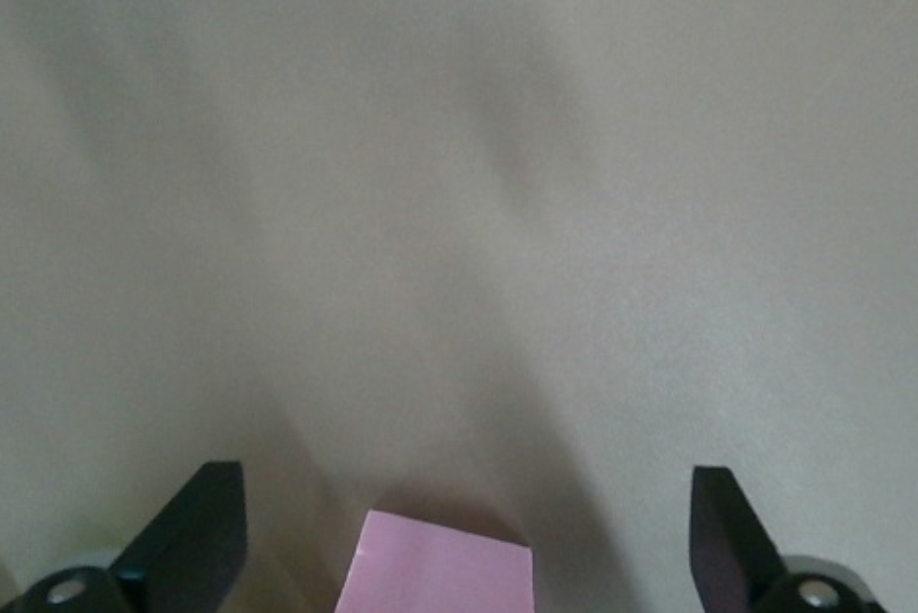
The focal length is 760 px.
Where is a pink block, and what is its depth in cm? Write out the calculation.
Location: (437, 604)
Edges: (341, 597), (531, 597)
Apparent span = 531 - 341 = 190 px
Actual span ≈ 6.3 cm
Depth = focal length · actual span / apparent span = 760 · 6.3 / 190 = 25.2 cm
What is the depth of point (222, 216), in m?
0.255
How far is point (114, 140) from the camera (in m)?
0.249
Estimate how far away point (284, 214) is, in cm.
25.5
